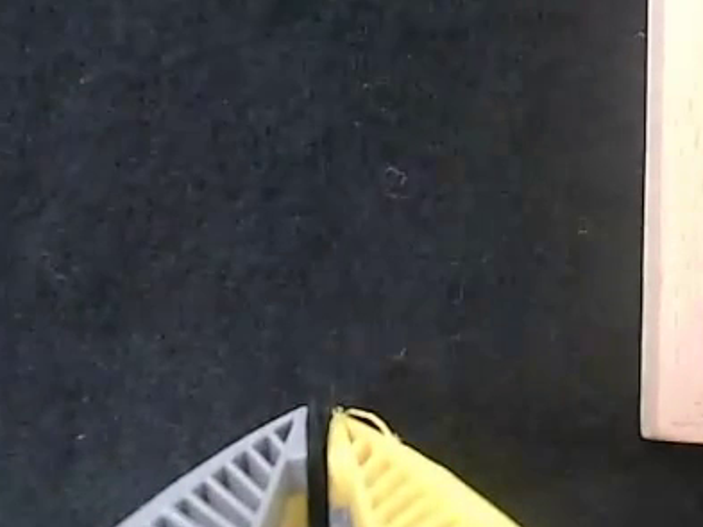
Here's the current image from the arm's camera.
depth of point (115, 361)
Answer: 14.5 cm
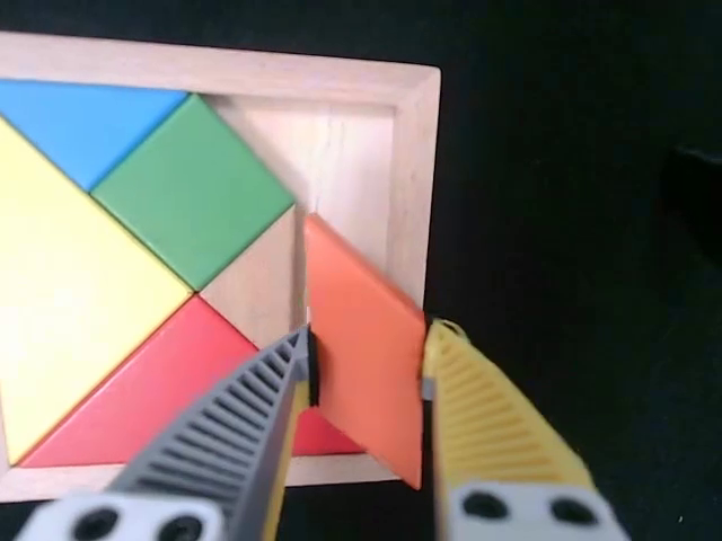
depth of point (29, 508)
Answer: 14.4 cm
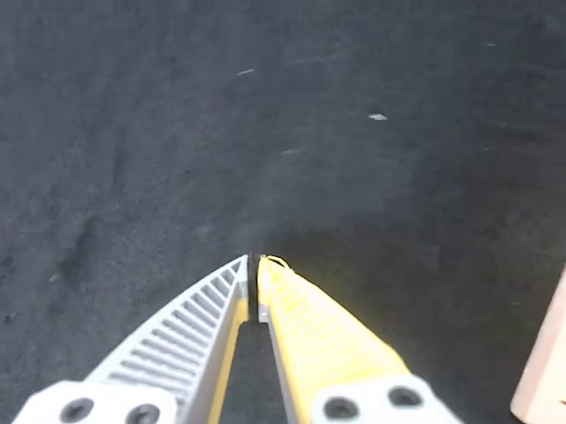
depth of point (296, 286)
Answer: 11.6 cm
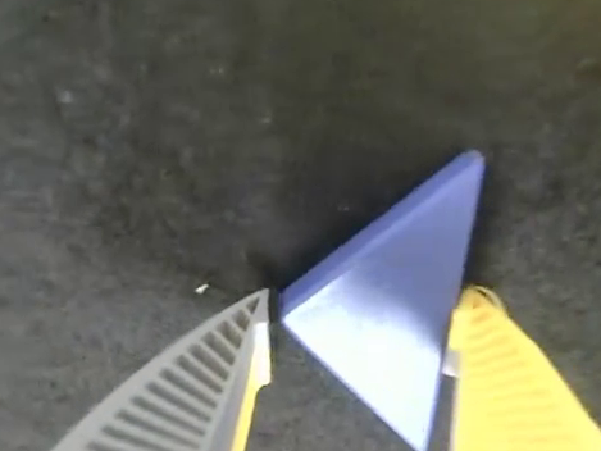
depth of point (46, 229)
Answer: 11.8 cm
